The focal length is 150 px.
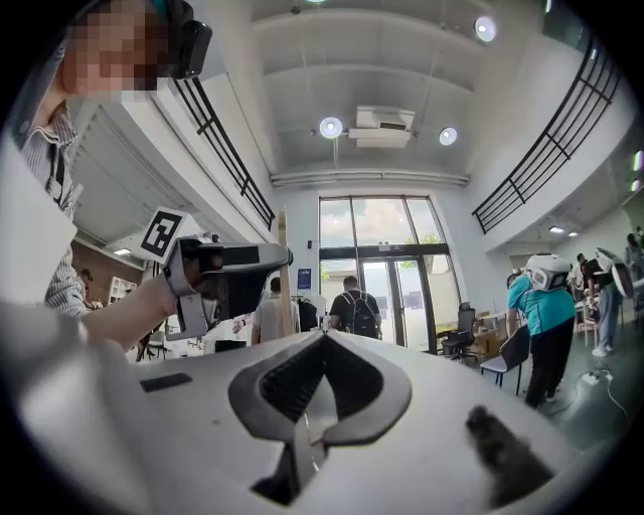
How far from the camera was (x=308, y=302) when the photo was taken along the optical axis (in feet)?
9.79

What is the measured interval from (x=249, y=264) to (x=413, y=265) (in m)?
4.12

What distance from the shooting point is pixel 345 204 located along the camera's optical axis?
14.440 feet

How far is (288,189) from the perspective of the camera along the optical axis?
14.497ft

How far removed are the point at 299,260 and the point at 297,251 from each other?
221 millimetres

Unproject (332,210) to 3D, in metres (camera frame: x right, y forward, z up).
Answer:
(0.171, 4.330, 1.326)

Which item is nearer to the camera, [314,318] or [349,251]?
[314,318]

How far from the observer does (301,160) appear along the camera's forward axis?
4.55m

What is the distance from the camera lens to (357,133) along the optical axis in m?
3.22

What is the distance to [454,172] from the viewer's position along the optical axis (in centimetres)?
398.9

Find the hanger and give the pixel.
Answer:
[283,282]

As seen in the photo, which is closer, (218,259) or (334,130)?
(218,259)

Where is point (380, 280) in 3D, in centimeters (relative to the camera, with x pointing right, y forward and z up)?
(130.6, 352.1, -58.5)

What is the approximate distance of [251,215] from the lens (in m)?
2.38

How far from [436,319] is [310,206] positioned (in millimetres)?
4359

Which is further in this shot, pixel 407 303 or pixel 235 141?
pixel 407 303

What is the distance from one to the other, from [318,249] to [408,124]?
393.9cm

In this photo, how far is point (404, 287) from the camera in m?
3.39
